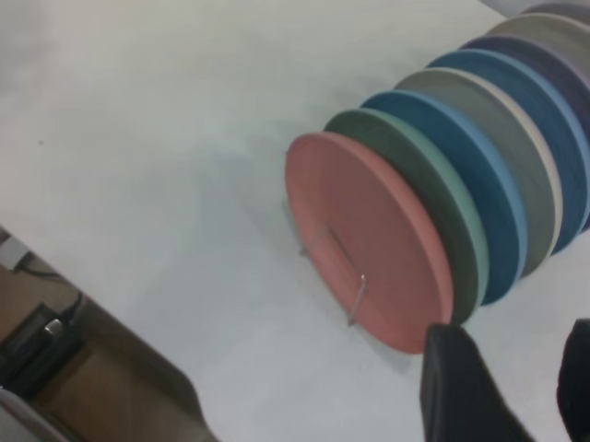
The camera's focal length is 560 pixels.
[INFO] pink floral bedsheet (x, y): not in view
